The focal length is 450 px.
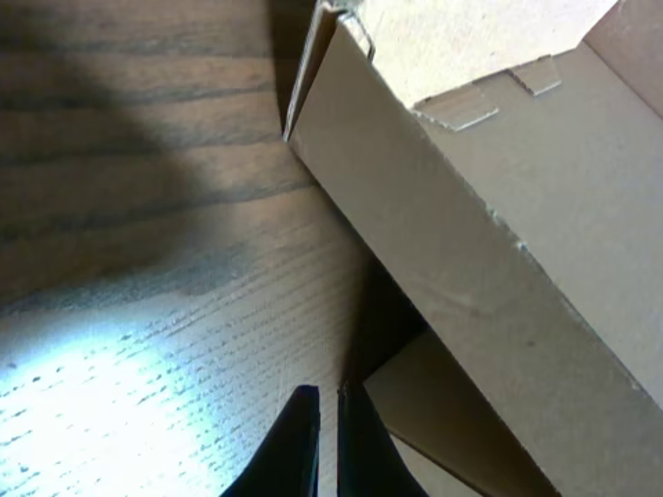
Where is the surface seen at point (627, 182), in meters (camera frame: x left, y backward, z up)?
(-0.117, -0.178, 0.026)

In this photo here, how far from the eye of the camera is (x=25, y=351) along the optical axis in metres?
0.090

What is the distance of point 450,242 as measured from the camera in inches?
3.97

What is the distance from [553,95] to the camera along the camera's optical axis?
0.611 ft

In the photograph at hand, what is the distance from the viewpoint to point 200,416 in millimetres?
126

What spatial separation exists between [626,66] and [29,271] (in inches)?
9.80

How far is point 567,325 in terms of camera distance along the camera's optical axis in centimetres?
9.1

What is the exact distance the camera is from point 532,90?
18.2 cm

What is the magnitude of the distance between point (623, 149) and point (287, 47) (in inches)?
5.88

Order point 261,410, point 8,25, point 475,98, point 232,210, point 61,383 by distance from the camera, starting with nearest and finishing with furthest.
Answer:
point 8,25 < point 61,383 < point 232,210 < point 261,410 < point 475,98

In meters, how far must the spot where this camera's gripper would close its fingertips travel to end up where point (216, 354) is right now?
0.042

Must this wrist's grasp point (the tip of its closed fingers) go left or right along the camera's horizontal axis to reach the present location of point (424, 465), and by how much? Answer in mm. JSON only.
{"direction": "right", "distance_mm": 31}

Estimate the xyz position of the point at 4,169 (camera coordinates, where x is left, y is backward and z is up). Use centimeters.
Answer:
(6.0, -8.1, 1.5)

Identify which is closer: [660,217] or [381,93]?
[381,93]

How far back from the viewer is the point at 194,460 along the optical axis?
5.03 inches

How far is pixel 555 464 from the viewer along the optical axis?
0.351 ft

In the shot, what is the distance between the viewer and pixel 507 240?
0.298 feet

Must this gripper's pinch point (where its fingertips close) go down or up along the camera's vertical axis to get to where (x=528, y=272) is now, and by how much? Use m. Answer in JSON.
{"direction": "up", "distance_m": 0.029}

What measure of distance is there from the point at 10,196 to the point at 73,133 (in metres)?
0.017

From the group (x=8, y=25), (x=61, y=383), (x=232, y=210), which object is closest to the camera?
(x=8, y=25)

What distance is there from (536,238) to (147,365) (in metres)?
0.124

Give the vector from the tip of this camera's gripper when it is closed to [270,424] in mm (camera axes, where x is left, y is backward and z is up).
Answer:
(18, -52, -24)

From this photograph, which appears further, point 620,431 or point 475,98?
point 475,98

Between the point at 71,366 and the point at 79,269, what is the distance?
22mm

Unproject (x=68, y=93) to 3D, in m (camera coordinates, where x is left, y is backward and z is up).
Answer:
(0.051, -0.085, 0.030)

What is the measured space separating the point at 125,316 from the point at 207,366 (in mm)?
30

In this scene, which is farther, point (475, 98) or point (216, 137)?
point (475, 98)
